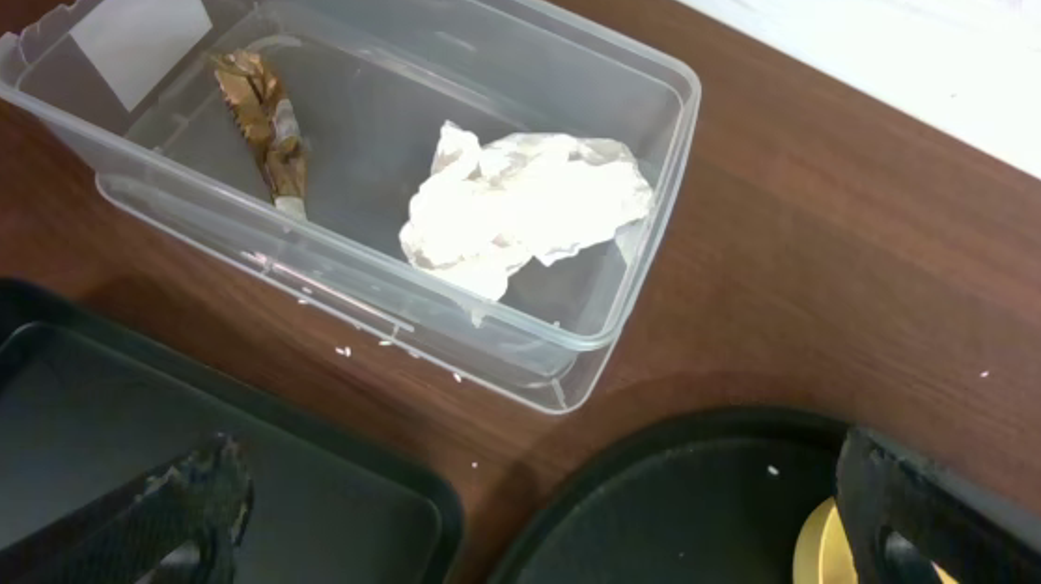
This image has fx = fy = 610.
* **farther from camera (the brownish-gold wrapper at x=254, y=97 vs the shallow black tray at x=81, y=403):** The brownish-gold wrapper
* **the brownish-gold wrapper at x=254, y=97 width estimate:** 3.4 centimetres
